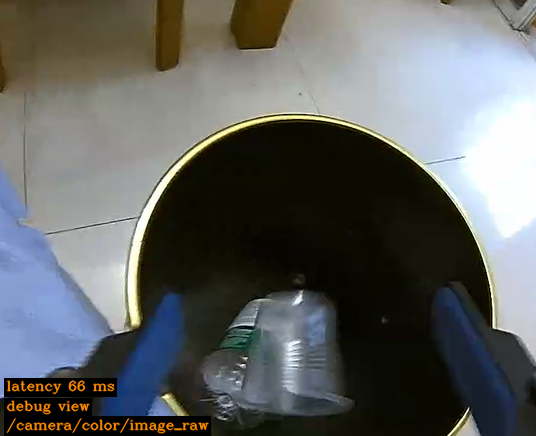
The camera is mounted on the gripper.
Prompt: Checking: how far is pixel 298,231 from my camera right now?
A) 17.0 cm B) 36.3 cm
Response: B

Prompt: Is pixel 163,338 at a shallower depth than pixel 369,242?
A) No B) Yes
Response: B

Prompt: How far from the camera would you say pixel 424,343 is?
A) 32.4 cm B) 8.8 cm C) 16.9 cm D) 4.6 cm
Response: A

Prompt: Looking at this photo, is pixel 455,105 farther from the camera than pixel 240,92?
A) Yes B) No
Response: A

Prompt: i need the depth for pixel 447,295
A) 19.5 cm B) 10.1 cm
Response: B

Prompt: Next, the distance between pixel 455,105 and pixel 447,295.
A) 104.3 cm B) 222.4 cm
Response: A

